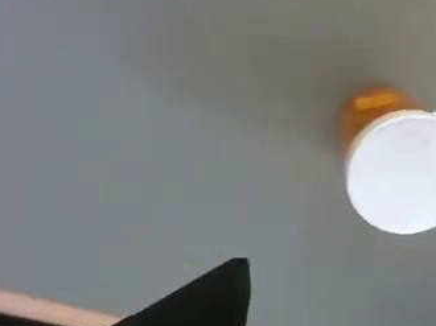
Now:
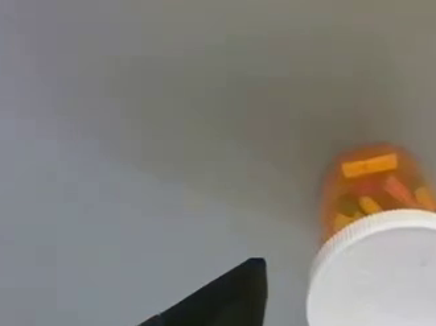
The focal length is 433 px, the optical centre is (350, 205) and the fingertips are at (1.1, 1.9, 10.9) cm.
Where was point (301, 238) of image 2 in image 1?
[323, 160]
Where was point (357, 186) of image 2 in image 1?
[367, 114]
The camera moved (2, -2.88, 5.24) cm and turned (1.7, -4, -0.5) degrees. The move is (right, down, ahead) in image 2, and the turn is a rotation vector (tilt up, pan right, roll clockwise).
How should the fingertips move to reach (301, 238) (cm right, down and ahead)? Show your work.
Same point in image 1: (323, 160)
Lens distortion: small
With the camera's turn undone = (323, 160) rotated by (-1.7, 4, 0.5) degrees = (354, 173)
Shift in y = 173 - 238 = -65 px
Pixels from centre = 173 - 205 = -32 px
Depth = (focal length · move down - pixels from centre · move ahead) / shift = (433 · (-2.88) - (-32) · 5.24) / (-65) = (-1247.04 - (-167.68)) / (-65) = -1079.36 / (-65) = 16.6 cm
Right of the camera = (x - centre x) · depth / focal length = (301 - 350) · 16.6 / 433 = -1.9 cm
Down from the camera = (y - centre y) · depth / focal length = (238 - 205) · 16.6 / 433 = 1.3 cm
Offset = (right, down, depth) - fingertips = (-1.9, 1.3, 16.6) - (1.1, 1.9, 10.9) = (-3.0, -0.6, 5.7) cm
Between the fingers? no
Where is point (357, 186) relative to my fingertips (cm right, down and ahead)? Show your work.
Same point in image 1: (367, 114)
Lens distortion: small
With the camera's turn undone = (367, 114) rotated by (-1.7, 4, 0.5) degrees = (398, 127)
Shift in y = 127 - 186 = -59 px
Pixels from centre = 127 - 205 = -78 px
Depth = (focal length · move down - pixels from centre · move ahead) / shift = (433 · (-2.88) - (-78) · 5.24) / (-59) = (-1247.04 - (-408.72)) / (-59) = -838.32 / (-59) = 14.2 cm
Right of the camera = (x - centre x) · depth / focal length = (357 - 350) · 14.2 / 433 = 0.2 cm
Down from the camera = (y - centre y) · depth / focal length = (186 - 205) · 14.2 / 433 = -0.6 cm
Offset = (right, down, depth) - fingertips = (0.2, -0.6, 14.2) - (1.1, 1.9, 10.9) = (-0.9, -2.5, 3.3) cm
Between the fingers? no
